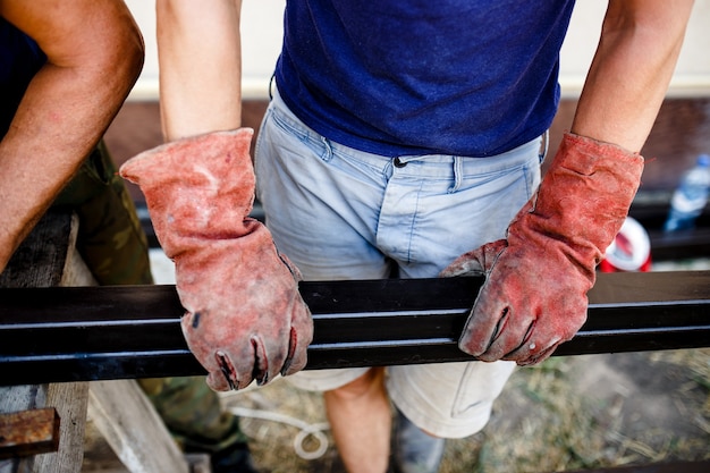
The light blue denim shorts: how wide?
18.4 inches.
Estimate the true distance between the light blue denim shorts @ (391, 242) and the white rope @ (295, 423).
30.7 inches.
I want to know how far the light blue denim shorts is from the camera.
46.2 inches.
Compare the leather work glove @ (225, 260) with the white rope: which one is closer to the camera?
The leather work glove.
